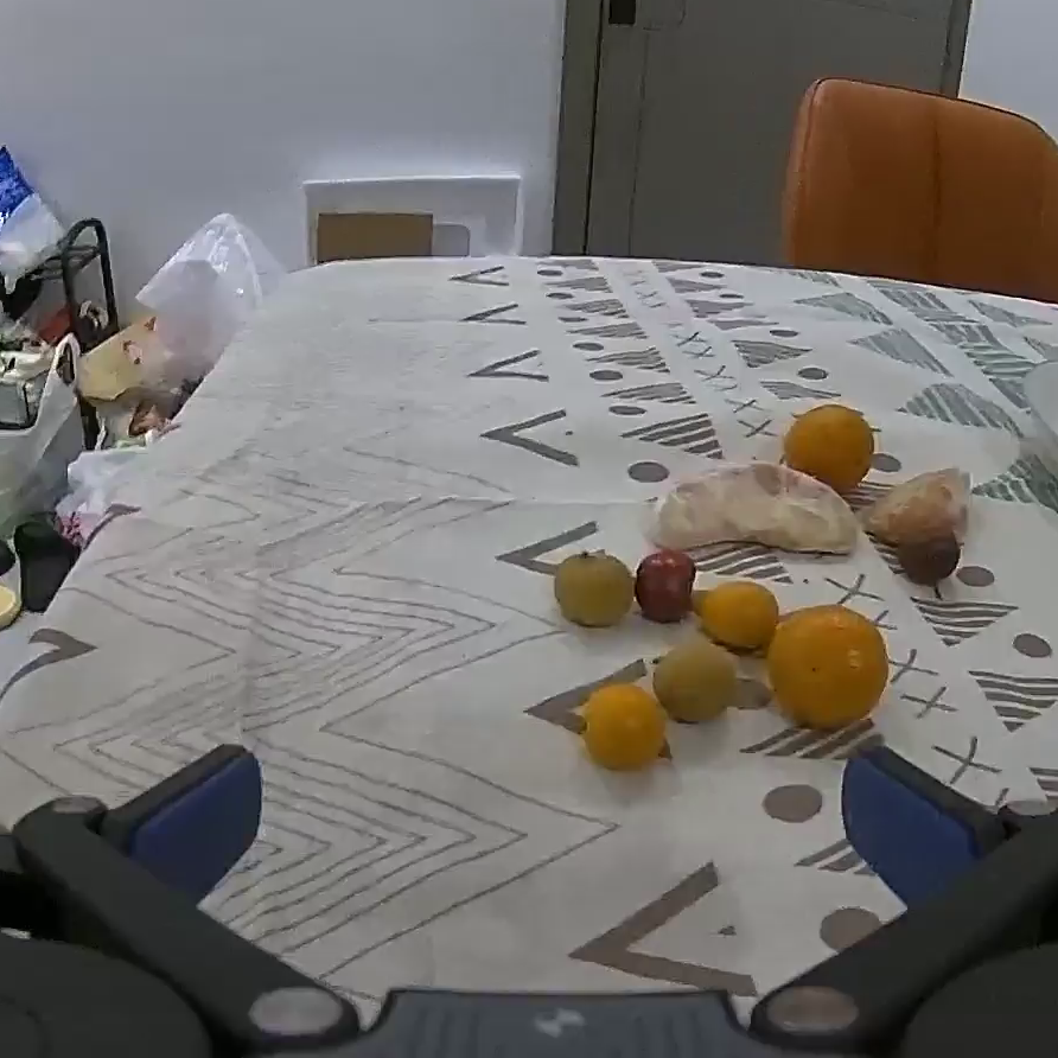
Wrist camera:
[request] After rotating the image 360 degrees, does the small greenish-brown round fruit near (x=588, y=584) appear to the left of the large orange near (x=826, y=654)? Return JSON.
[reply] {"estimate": "yes"}
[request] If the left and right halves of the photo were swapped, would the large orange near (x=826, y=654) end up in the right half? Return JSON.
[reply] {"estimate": "no"}
